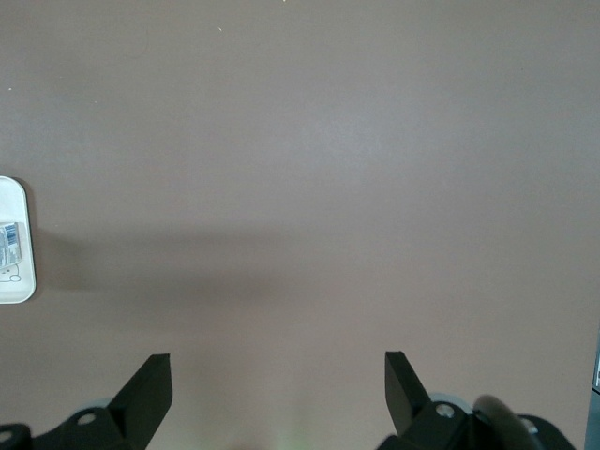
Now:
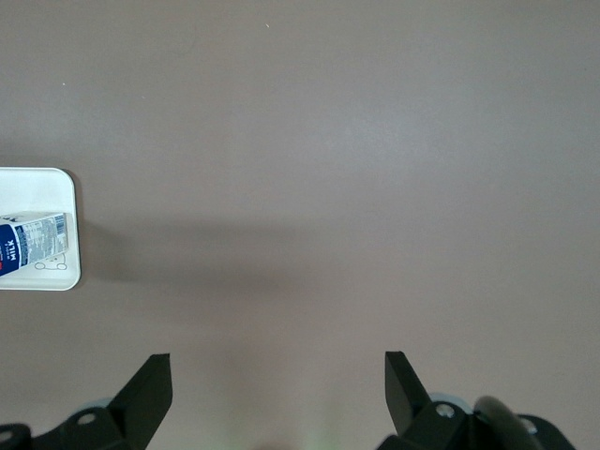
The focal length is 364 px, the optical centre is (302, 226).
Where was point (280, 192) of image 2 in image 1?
[240, 194]
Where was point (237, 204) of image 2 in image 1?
[197, 207]
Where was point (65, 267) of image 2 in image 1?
[19, 279]
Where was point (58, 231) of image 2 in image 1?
[9, 241]
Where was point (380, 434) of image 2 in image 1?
[349, 427]
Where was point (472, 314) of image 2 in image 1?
[432, 305]
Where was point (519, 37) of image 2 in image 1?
[462, 39]
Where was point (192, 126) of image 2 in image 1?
[148, 130]
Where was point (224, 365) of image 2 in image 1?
[191, 369]
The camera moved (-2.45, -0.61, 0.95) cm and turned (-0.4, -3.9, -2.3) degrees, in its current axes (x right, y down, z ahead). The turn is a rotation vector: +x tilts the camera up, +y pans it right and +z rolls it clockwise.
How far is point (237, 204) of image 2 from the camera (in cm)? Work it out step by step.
Same point in image 1: (197, 207)
Lens distortion: small
Without the rotation = (197, 207) rotated by (0.4, 3.9, 2.3) degrees = (224, 201)
Parallax in x = 224 - 237 = -13 px
Pixels from centre = 224 - 302 = -78 px
Depth = (focal length * move right - pixels from centre * move ahead) / parallax = (364 * (-2.45) - (-78) * 0.95) / (-13) = (-891.8 - (-74.1)) / (-13) = -817.7 / (-13) = 62.9 cm
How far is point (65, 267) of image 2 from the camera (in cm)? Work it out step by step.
Same point in image 1: (19, 279)
Lens distortion: small
Without the rotation = (19, 279) rotated by (0.4, 3.9, 2.3) degrees = (55, 264)
Parallax in x = 55 - 65 = -10 px
Pixels from centre = 55 - 302 = -247 px
Depth = (focal length * move right - pixels from centre * move ahead) / parallax = (364 * (-2.45) - (-247) * 0.95) / (-10) = (-891.8 - (-234.65)) / (-10) = -657.15 / (-10) = 65.7 cm
